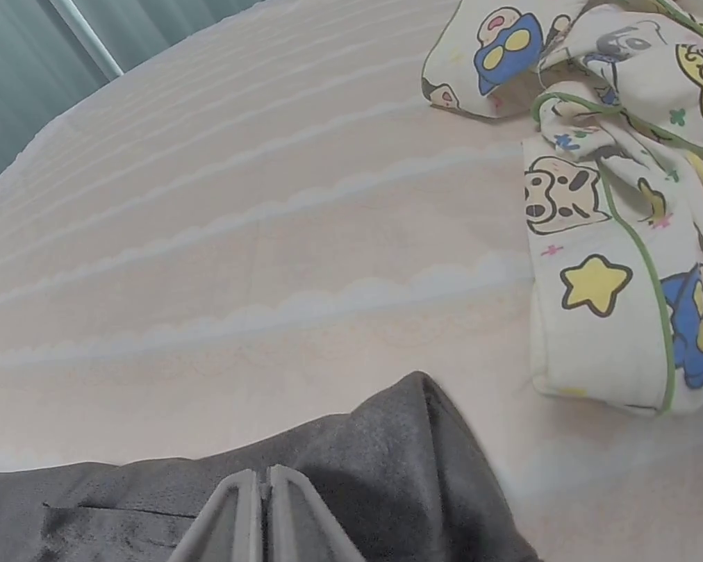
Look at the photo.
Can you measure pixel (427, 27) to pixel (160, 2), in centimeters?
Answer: About 125.0 cm
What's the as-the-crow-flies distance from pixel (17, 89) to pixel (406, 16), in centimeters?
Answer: About 177.4 cm
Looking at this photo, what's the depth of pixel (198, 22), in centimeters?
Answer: About 108.2 cm
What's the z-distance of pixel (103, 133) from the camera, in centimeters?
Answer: About 48.4 cm
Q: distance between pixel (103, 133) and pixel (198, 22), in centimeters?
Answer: About 94.1 cm
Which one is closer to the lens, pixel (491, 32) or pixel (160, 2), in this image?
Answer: Pixel (491, 32)
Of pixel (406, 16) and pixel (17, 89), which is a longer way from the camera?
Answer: Pixel (17, 89)
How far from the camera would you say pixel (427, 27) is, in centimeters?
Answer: About 33.1 cm
